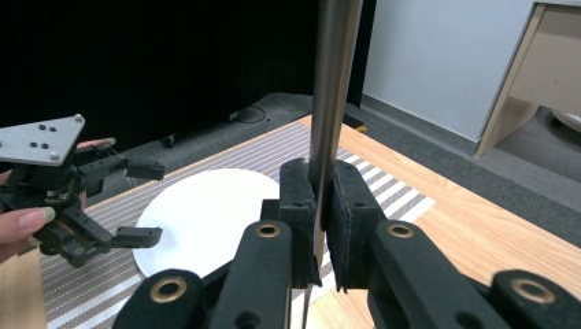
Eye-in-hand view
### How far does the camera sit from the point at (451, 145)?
The camera is 152.1 centimeters from the point at (451, 145).

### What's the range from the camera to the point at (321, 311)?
30.0 centimeters.

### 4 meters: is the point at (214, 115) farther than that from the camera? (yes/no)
No.

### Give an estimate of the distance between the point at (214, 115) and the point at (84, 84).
roughly 58.4 centimeters

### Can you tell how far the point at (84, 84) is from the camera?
About 114.4 centimeters from the camera.

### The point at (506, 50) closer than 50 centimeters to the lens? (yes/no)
No.

